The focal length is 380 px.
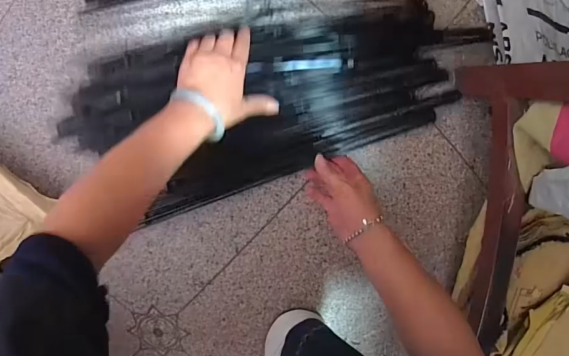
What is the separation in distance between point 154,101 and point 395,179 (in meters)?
0.370

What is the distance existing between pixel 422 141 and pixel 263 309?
37.0cm

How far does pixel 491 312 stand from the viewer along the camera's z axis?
476 millimetres

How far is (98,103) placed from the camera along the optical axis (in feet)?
1.593

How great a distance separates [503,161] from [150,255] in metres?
0.536

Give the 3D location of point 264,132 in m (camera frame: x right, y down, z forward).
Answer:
(-0.027, -0.063, 0.533)

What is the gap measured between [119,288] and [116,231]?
34.1 centimetres

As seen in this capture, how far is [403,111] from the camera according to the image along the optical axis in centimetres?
54.6

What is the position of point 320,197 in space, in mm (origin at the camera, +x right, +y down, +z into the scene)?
(49, 26, 530)

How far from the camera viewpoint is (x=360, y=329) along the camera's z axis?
629 mm

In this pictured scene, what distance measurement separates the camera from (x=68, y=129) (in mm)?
520

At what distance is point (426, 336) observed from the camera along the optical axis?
35.0 cm

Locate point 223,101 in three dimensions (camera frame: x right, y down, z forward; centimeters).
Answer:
(-6.7, -8.5, 41.6)

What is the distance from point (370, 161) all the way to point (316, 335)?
26.1 cm

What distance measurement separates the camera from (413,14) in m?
0.515

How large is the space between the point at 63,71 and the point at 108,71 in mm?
103

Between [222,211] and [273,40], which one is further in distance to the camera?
[222,211]

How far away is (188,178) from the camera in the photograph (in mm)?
543

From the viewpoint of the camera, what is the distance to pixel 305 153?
550 millimetres
